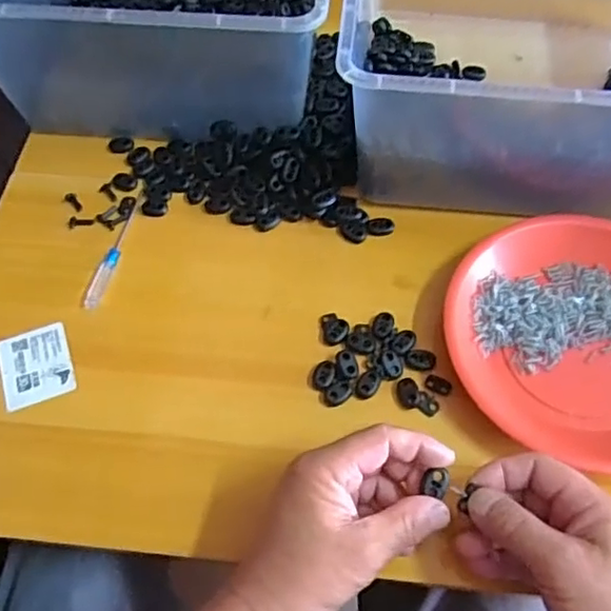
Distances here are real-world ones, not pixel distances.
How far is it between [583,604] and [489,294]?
223mm

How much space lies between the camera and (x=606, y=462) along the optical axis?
1.333ft

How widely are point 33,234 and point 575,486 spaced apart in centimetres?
43.8

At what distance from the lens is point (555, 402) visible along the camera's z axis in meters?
0.447

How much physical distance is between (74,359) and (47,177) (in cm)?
17.8

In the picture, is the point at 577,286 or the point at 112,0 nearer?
the point at 577,286

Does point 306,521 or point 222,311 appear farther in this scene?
point 222,311

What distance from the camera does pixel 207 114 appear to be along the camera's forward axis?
56.9 cm

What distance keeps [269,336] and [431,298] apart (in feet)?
0.414

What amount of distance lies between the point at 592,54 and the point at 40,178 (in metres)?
0.530

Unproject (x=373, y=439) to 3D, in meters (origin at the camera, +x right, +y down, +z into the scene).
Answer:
(0.038, 0.076, 0.366)

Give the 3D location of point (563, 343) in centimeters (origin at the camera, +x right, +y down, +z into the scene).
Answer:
(18.4, 2.7, 46.4)

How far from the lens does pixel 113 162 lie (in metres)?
0.569

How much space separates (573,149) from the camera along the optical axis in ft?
1.506

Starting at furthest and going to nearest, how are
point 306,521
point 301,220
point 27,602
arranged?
point 301,220 > point 27,602 > point 306,521

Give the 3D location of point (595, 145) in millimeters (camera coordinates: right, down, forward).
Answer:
(205, -113, 458)

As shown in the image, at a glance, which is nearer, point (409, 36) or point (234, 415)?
point (234, 415)

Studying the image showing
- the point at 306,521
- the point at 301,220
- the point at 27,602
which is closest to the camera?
the point at 306,521

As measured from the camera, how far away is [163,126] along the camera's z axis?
57.2 centimetres

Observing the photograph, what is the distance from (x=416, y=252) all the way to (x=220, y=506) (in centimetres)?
24.4

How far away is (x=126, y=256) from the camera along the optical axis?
1.701 feet

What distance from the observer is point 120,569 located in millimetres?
459

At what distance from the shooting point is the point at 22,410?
0.458 meters
